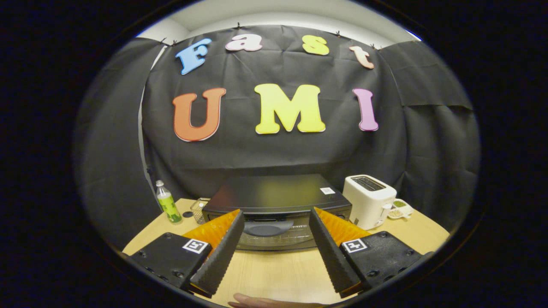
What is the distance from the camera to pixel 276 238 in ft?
0.911

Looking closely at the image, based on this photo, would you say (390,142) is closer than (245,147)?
No

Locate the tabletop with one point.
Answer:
(274, 269)

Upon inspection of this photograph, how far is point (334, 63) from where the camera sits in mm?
629

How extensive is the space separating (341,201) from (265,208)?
0.543ft

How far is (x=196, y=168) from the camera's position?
0.606 meters

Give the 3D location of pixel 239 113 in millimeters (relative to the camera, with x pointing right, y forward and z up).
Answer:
(-178, 614, 253)

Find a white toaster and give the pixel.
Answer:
(369, 200)

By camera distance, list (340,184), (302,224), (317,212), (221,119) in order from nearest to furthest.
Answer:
(317,212), (302,224), (221,119), (340,184)

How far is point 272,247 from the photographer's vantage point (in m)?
0.291

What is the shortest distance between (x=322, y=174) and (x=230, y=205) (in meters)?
0.500

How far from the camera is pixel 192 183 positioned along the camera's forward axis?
616 mm

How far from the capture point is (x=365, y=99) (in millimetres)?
635

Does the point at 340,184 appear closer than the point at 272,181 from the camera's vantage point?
No

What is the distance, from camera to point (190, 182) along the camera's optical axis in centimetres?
61.4

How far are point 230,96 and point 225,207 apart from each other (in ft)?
1.960

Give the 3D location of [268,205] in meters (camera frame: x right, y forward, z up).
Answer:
(-0.019, 0.281, -0.110)

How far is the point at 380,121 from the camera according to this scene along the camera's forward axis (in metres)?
0.671

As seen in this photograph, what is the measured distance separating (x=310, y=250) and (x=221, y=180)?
0.513 meters
